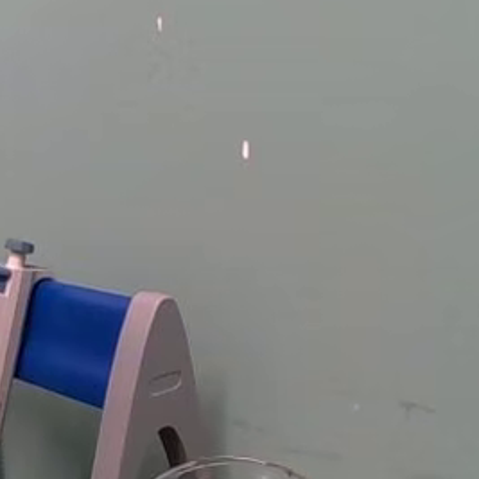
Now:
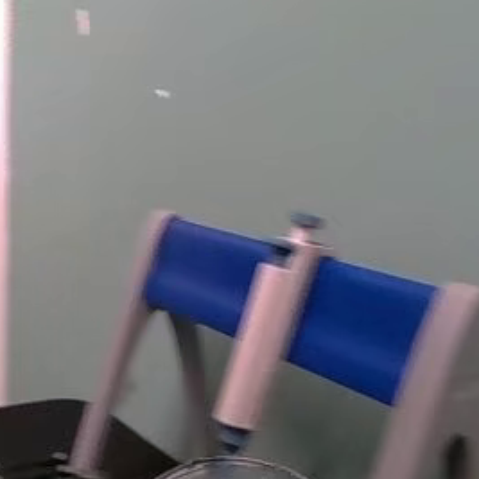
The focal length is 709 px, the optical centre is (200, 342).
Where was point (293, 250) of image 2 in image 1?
[9, 275]
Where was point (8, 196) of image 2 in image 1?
out of view
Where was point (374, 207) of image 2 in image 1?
[100, 228]
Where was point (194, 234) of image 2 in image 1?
out of view
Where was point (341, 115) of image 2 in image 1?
[64, 145]
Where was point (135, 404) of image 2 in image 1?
out of view
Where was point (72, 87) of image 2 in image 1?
out of view
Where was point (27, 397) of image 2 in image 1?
out of view
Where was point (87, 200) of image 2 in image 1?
out of view
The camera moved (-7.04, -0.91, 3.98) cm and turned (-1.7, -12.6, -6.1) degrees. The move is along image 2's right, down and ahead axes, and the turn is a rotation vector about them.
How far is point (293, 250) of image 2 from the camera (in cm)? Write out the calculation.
Match in image 1: (9, 275)
Lens distortion: small
With the camera's turn undone = (9, 275) rotated by (1.7, 12.6, 6.1) degrees = (178, 245)
Disparity in x = 178 - 293 = -115 px
Pixels from centre = 178 - 200 = -22 px
Depth = (focal length * move right - pixels from centre * move ahead) / disparity = (709 * (-7.04) - (-22) * 3.98) / (-115) = (-4991.36 - (-87.56)) / (-115) = -4903.8 / (-115) = 42.6 cm
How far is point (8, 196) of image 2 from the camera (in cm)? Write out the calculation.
Match in image 1: out of view, so can't triangulate
Depth ~ 105.4 cm
